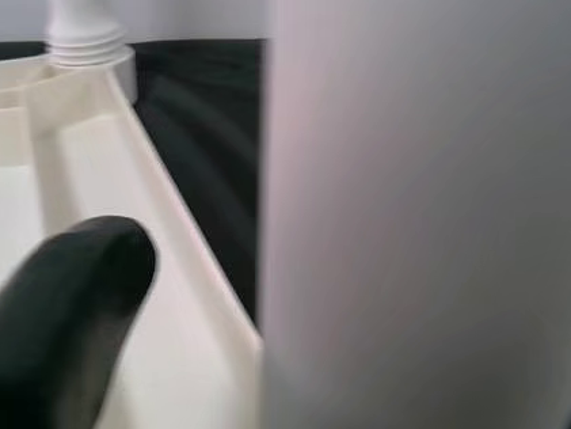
Question: How much farther from the viewer is the point at 202,306 than the point at 303,136?
A: 27.0 centimeters B: 12.3 centimeters C: 5.6 centimeters
Answer: B

Question: The point at 402,183 is how far from the camera?
A: 2.5 centimeters B: 1.3 centimeters C: 4.7 centimeters
Answer: C

Question: Please tell me the depth of the point at 316,200 as seen from the camera.
A: 5.3 centimeters B: 8.4 centimeters
Answer: A

Question: Is it the point at 315,68 or the point at 143,140 that's farther from the camera?
A: the point at 143,140 B: the point at 315,68
Answer: A

Question: Tell me the distance from the viewpoint to the point at 445,101.
A: 2.1 centimeters B: 4.3 centimeters C: 8.7 centimeters D: 17.5 centimeters
Answer: B

Question: how far is the point at 303,136 from the point at 445,101 in real life
I need it in centimeters.
Answer: 1.4 centimeters

